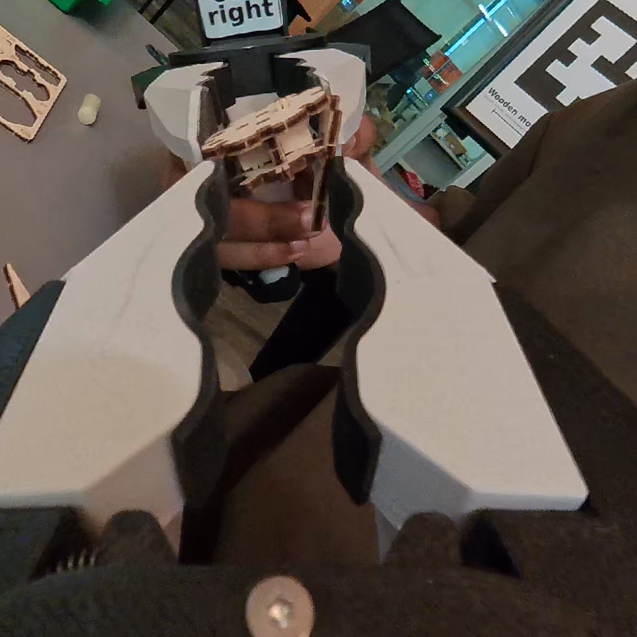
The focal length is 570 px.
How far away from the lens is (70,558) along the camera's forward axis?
0.212 ft

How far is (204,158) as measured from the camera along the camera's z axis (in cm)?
13.4

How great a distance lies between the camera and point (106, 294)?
0.090 m

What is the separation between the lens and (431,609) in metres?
0.056

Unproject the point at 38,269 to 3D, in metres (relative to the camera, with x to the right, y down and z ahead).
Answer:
(-0.107, -0.020, 0.213)

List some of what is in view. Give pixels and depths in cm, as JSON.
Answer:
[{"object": "gear subassembly", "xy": [272, 137], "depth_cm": 13.0}]

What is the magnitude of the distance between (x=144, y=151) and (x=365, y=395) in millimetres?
314

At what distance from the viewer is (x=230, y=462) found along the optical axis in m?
0.233

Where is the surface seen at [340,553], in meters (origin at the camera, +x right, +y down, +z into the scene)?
(0.006, 0.075, 0.208)

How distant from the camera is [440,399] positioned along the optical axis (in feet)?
0.258

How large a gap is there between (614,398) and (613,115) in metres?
0.285

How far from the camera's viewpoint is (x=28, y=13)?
1.105 feet

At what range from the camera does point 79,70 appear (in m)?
0.345
